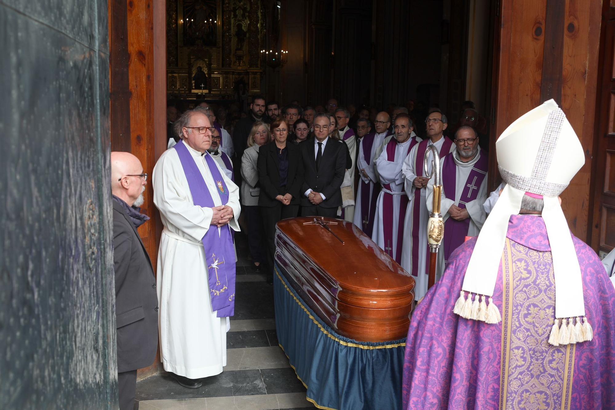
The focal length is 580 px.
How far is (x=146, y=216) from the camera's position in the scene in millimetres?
2732

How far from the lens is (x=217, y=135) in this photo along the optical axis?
6180mm

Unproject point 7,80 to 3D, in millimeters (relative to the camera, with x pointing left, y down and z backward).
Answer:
(255, -106, -492)

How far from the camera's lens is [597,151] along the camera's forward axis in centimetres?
383

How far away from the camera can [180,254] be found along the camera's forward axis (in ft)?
12.7

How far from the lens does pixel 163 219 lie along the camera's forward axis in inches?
155

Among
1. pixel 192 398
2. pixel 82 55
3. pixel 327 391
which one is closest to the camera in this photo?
pixel 82 55

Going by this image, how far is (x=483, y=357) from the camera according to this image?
211 centimetres

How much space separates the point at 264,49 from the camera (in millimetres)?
20812

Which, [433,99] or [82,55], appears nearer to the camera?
[82,55]

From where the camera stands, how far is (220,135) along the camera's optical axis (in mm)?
6871

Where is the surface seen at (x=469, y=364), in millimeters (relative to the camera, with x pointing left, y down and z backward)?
(-607, 599, -2166)

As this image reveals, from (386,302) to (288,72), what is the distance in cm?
1842

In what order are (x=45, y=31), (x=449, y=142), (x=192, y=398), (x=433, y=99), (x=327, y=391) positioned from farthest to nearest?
(x=433, y=99) > (x=449, y=142) > (x=192, y=398) > (x=327, y=391) > (x=45, y=31)

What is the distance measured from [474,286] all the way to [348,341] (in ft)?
3.75

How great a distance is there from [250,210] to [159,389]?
120 inches

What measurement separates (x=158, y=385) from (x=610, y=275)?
9.47 feet

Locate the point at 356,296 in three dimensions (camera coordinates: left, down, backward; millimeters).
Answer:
(-251, 471, -2975)

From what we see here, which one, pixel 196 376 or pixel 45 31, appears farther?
pixel 196 376

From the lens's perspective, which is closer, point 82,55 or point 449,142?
point 82,55

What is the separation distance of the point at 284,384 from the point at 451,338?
6.70 feet

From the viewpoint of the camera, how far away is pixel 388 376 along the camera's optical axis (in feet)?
9.96

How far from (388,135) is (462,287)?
537 centimetres
